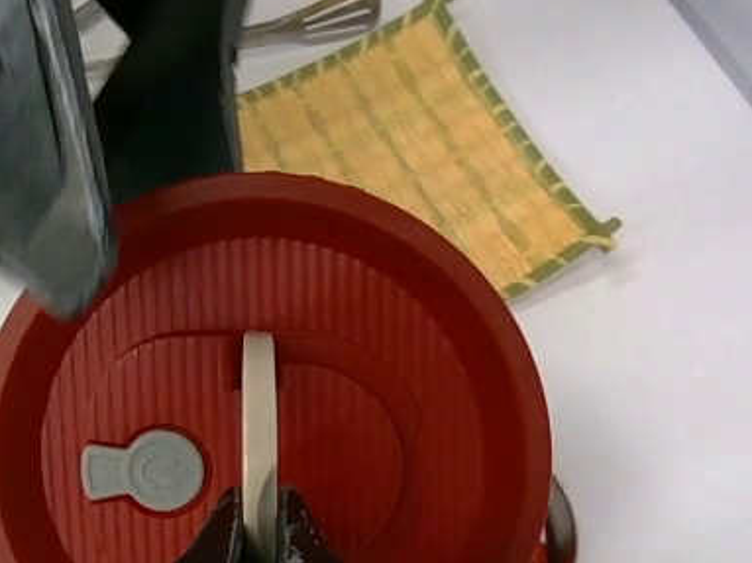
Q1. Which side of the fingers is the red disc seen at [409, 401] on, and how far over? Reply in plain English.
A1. 0.029m to the right, roughly.

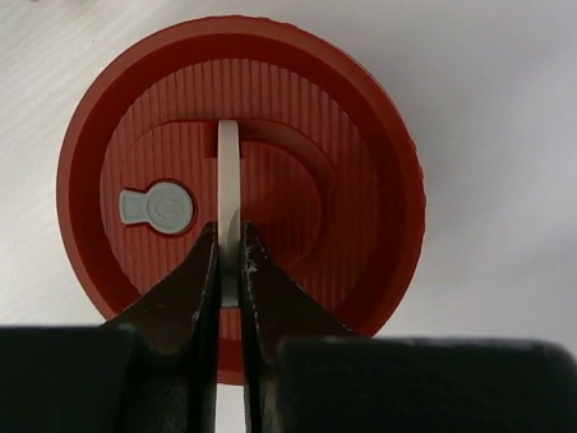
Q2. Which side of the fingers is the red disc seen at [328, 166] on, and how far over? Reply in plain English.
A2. 0.029m to the right, roughly.

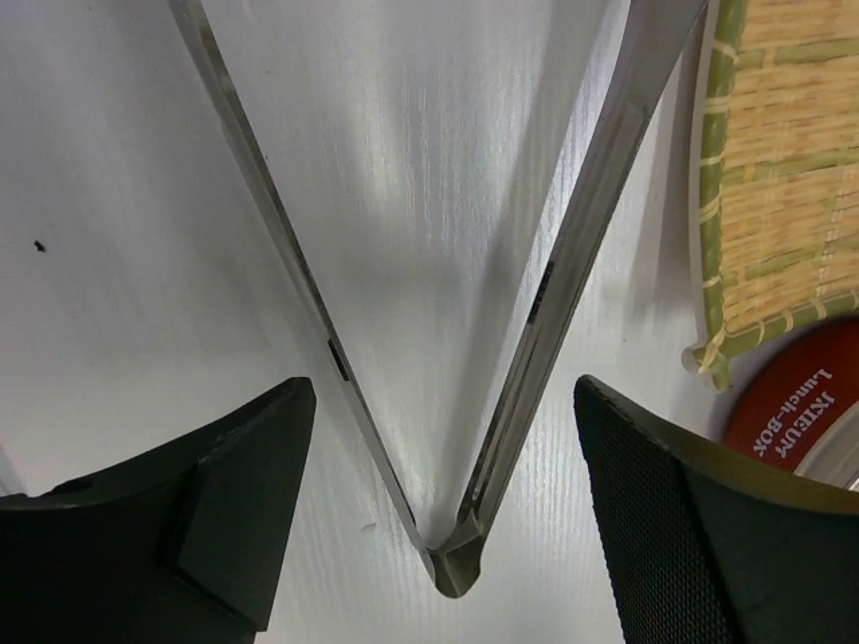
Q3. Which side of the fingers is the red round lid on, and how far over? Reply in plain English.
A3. 0.141m to the right, roughly.

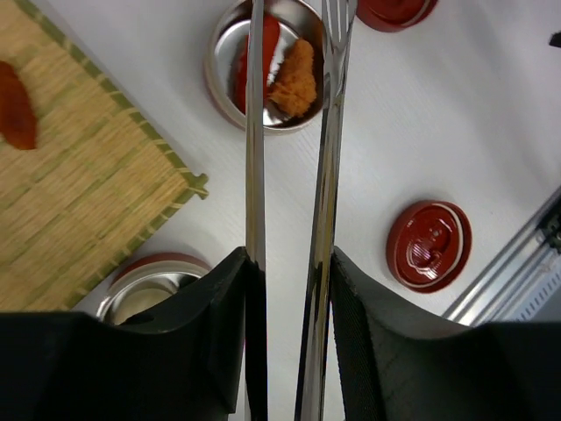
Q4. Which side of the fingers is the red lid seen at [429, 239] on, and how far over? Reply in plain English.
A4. 0.179m to the right, roughly.

